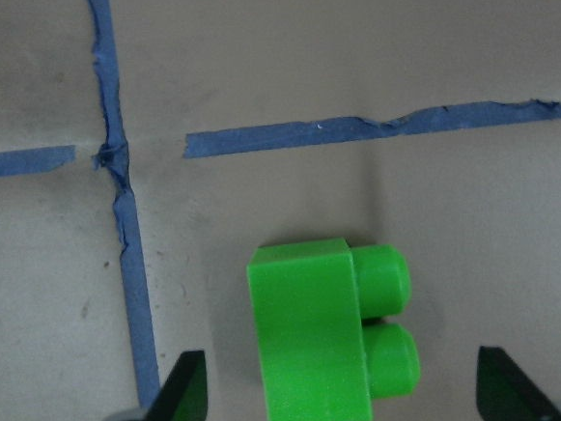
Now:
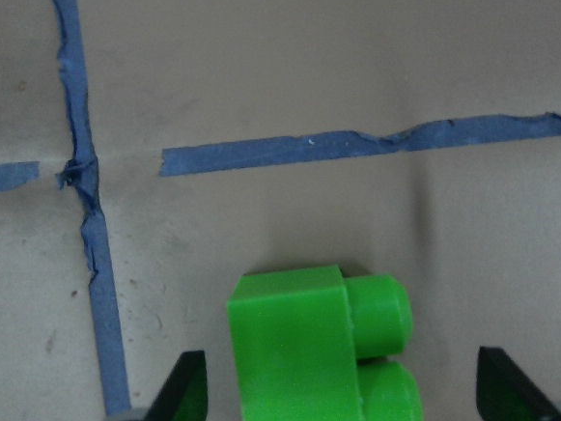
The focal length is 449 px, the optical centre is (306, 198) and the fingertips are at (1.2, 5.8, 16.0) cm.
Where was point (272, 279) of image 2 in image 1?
[285, 250]
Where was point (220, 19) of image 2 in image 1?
[238, 17]
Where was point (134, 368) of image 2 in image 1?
[160, 332]
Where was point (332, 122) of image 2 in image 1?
[338, 108]
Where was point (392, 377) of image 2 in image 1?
[393, 335]
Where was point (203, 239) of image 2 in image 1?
[223, 215]
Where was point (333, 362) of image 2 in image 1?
[341, 319]
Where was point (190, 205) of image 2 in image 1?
[211, 184]
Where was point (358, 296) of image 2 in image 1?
[363, 263]
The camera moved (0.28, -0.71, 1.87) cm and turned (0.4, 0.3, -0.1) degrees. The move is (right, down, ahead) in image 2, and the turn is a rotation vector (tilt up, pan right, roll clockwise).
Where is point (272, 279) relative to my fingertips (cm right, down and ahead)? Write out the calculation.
Same point in image 1: (285, 250)
Lens distortion: small
Corrected for the turn = (285, 250) rotated by (-0.4, -0.3, 0.1) degrees = (283, 253)
Shift in y = 253 - 279 = -26 px
Pixels from centre = 253 - 198 = 55 px
Depth = (focal length · move down - pixels from centre · move ahead) / shift = (449 · (-0.71) - 55 · 1.87) / (-26) = (-318.79 - 102.85) / (-26) = -421.64 / (-26) = 16.2 cm
Right of the camera = (x - centre x) · depth / focal length = (272 - 306) · 16.2 / 449 = -1.2 cm
Down from the camera = (y - centre y) · depth / focal length = (279 - 198) · 16.2 / 449 = 2.9 cm
Offset = (right, down, depth) - fingertips = (-1.2, 2.9, 16.2) - (1.2, 5.8, 16.0) = (-2.4, -2.9, 0.2) cm
Is that point where the fingertips would close? no
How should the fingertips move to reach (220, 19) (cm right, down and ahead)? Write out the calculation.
Same point in image 1: (238, 17)
Lens distortion: small
Corrected for the turn = (238, 17) rotated by (-0.4, -0.3, 0.1) degrees = (236, 20)
Shift in x = 236 - 220 = 16 px
Pixels from centre = 236 - 306 = -70 px
Depth = (focal length · move right - pixels from centre · move ahead) / shift = (449 · 0.28 - (-70) · 1.87) / 16 = (125.72 - (-130.9)) / 16 = 256.62 / 16 = 16.0 cm
Right of the camera = (x - centre x) · depth / focal length = (220 - 306) · 16.0 / 449 = -3.1 cm
Down from the camera = (y - centre y) · depth / focal length = (19 - 198) · 16.0 / 449 = -6.4 cm
Offset = (right, down, depth) - fingertips = (-3.1, -6.4, 16.0) - (1.2, 5.8, 16.0) = (-4.3, -12.2, 0.0) cm
Is that point where the fingertips would close? no
